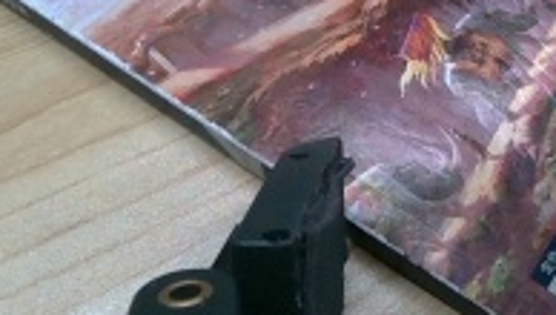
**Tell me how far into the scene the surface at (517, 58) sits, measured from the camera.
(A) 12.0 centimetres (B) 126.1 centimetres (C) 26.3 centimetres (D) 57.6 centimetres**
(A)

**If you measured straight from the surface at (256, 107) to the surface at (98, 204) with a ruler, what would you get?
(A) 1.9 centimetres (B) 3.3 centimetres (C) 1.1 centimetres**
(B)

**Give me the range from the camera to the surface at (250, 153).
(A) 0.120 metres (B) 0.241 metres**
(A)

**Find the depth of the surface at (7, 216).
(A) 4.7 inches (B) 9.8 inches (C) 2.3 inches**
(A)

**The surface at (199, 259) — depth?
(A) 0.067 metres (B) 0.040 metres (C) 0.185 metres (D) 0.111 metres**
(D)

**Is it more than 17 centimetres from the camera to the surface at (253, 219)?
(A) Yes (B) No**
(B)

